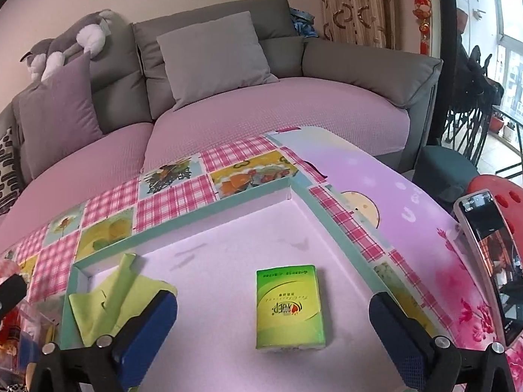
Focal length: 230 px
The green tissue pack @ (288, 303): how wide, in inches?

1.8

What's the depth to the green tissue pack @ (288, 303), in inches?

6.2

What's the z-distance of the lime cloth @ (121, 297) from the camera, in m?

0.195

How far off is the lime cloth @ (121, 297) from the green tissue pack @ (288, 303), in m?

0.174

